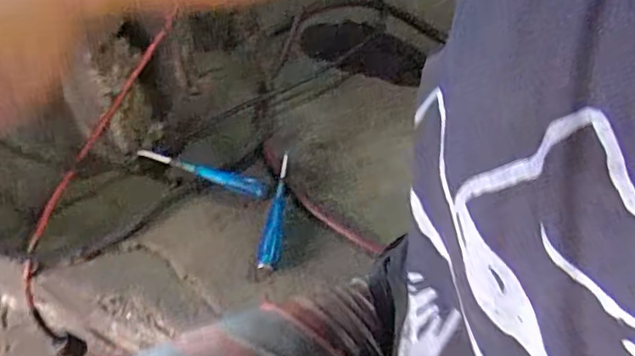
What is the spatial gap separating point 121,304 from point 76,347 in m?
0.176

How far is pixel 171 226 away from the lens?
758mm

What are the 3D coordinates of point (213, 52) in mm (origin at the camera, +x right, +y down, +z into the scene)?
(-179, -217, 954)

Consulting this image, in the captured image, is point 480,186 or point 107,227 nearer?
point 480,186

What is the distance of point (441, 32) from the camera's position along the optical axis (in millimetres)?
979

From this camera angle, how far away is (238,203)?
79.4cm

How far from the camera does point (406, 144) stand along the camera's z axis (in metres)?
0.856

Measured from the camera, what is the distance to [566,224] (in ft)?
0.809

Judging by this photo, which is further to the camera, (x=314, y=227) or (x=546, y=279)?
(x=314, y=227)

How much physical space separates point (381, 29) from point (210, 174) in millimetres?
434

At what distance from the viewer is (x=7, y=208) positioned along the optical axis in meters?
0.660

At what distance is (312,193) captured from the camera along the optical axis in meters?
0.795

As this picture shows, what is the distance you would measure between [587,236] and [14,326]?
35.89 inches

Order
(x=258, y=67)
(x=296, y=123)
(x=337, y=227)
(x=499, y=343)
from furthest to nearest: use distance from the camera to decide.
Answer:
(x=258, y=67) > (x=296, y=123) > (x=337, y=227) > (x=499, y=343)

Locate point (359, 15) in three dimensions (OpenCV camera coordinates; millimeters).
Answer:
(76, -296, 1010)

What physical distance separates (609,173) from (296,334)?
294 mm

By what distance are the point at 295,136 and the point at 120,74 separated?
269 millimetres

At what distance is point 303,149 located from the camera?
0.838 m

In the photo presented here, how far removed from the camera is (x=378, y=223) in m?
0.771

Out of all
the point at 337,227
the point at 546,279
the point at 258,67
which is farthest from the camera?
the point at 258,67

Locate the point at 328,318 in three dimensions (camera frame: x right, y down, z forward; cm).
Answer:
(1.0, 12.1, 47.9)

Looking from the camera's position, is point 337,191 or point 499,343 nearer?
point 499,343

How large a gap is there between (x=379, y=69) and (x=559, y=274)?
732 millimetres
